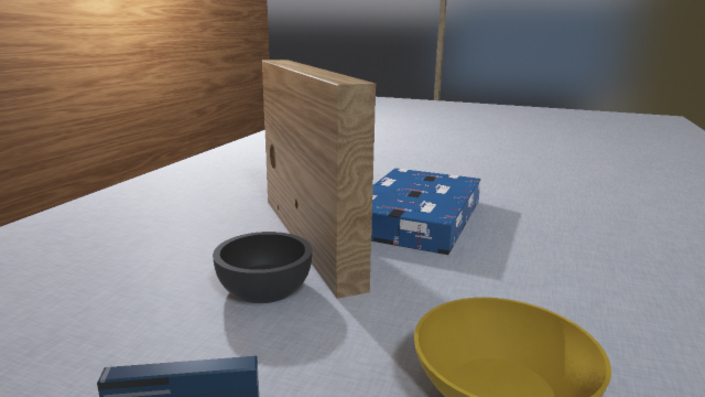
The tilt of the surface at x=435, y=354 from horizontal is 51 deg.
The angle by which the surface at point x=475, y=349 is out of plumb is 45 deg.
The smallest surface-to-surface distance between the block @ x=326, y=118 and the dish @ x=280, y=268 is 0.8 cm.
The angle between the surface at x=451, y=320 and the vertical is 28 deg.
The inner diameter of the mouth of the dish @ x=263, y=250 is 5.5 cm.
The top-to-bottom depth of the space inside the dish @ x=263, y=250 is 2.1 cm.
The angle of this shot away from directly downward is 71 deg.
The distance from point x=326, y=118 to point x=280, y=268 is 9.6 cm.
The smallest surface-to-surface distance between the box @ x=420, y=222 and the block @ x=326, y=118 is 1.6 cm.
